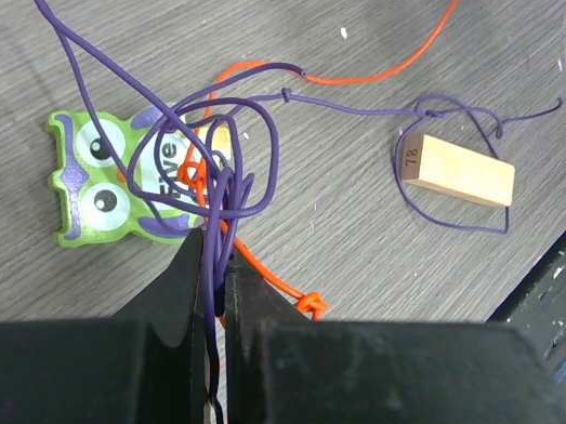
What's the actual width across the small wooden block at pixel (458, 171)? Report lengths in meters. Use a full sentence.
In reality, the small wooden block at pixel (458, 171) is 0.028 m wide.
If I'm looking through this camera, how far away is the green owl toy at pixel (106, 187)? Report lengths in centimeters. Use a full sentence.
Seen from the camera, the green owl toy at pixel (106, 187) lies at a depth of 16.9 cm.
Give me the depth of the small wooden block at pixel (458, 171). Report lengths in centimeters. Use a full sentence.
The depth of the small wooden block at pixel (458, 171) is 25.2 cm.
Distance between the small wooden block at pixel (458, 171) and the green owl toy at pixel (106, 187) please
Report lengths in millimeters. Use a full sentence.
The Euclidean distance from the small wooden block at pixel (458, 171) to the green owl toy at pixel (106, 187) measures 188 mm.
